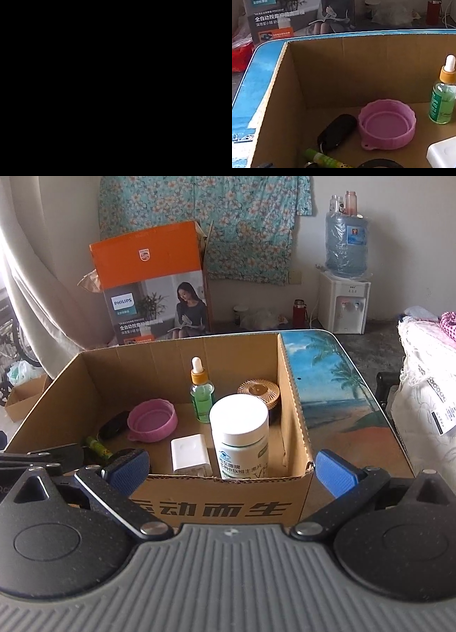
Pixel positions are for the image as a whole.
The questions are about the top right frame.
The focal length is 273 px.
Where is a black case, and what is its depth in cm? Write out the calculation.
Pixel: (337, 131)
Endpoints: (327, 125), (344, 142)
Apparent size = sqrt((344 - 327)^2 + (142 - 125)^2) = 24 px
Physical size ≈ 3.2 cm
Depth = focal length * physical size / apparent size = 273 * 3.2 / 24 = 36.4 cm
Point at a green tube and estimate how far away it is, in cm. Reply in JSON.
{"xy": [328, 161], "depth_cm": 30.5}
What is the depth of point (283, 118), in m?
0.279
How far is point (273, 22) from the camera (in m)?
1.035
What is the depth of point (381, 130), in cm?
35.2
